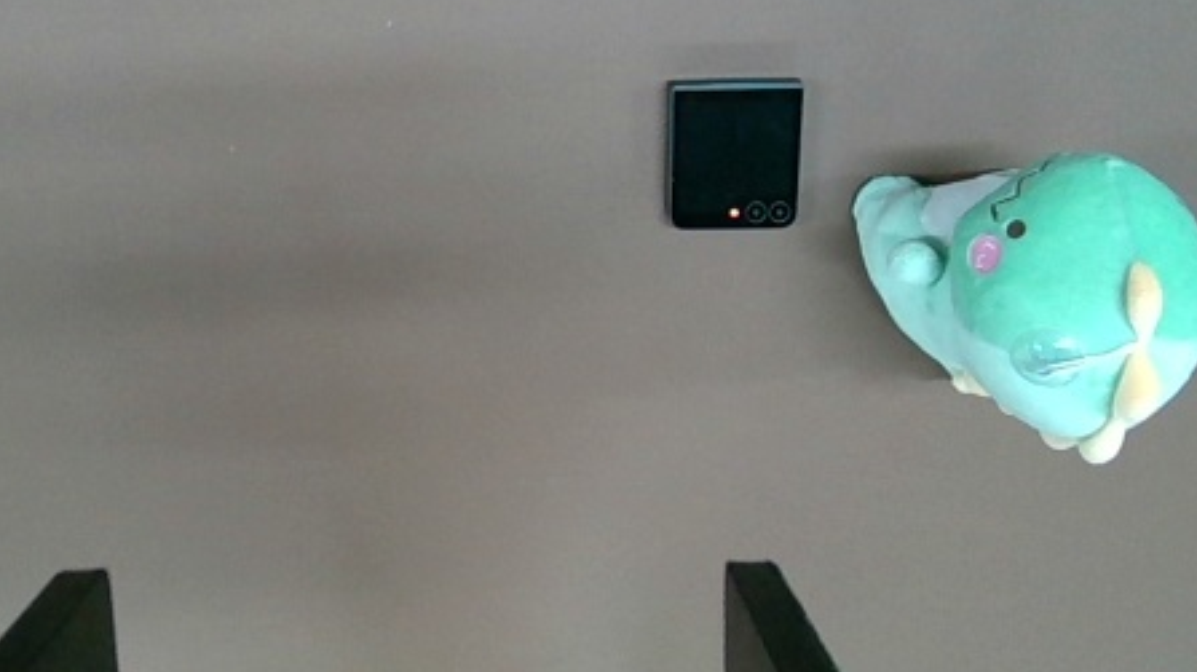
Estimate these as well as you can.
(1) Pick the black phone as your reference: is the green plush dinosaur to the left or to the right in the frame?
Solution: right
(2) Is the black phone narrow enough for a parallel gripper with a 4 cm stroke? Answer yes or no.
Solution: no
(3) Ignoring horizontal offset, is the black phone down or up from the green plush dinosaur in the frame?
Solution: up
